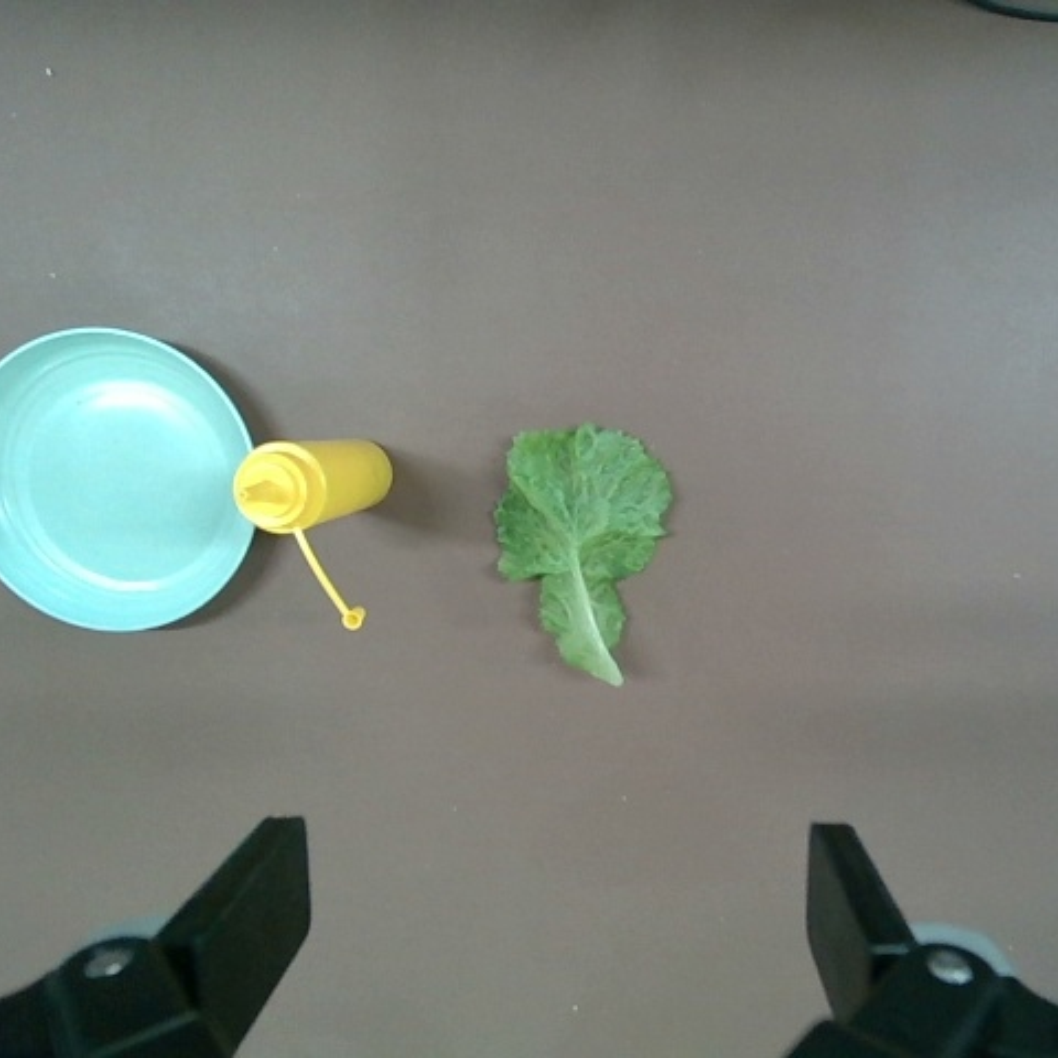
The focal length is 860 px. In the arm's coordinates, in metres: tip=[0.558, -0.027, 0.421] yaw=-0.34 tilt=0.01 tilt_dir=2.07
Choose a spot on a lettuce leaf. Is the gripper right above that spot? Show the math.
Lettuce leaf: pixel (585, 501)
Spot straight below the gripper: (604, 555)
Gap right in the picture ≈ -0.012 m
Gap up in the picture ≈ 0.036 m
Picture right, in the arm's axes = (cos(yaw), sin(yaw)) = (cos(-0.34), sin(-0.34)) = (0.943, -0.333)
Picture up, in the arm's axes = (-sin(yaw), cos(yaw)) = (0.333, 0.943)
Move = gap right × picture right + gap up × picture up = -0.012 × (0.943, -0.333) + 0.036 × (0.333, 0.943) = (0.001, 0.038) m
Goal = tip + move = (0.558, -0.027) + (0.001, 0.038) = (0.559, 0.011) m
Length of the move = √(0.001² + 0.038²) = 0.038 m
Lined up (within 0.02 m)? 0.038 ≥ 0.02, so no
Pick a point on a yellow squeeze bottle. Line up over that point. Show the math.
Yellow squeeze bottle: pixel (296, 486)
Spot straight below the gripper: (604, 555)
Gap right in the picture ≈ -0.151 m
Gap up in the picture ≈ 0.055 m
Picture right, in the arm's axes = (cos(yaw), sin(yaw)) = (cos(-0.34), sin(-0.34)) = (0.943, -0.333)
Picture up, in the arm's axes = (-sin(yaw), cos(yaw)) = (0.333, 0.943)
Move = gap right × picture right + gap up × picture up = -0.151 × (0.943, -0.333) + 0.055 × (0.333, 0.943) = (-0.124, 0.102) m
Goal = tip + move = (0.558, -0.027) + (-0.124, 0.102) = (0.434, 0.075) m
Length of the move = √((-0.124)² + 0.102²) = 0.161 m
Lined up before moving (within 0.02 m)? 0.161 ≥ 0.02, so no
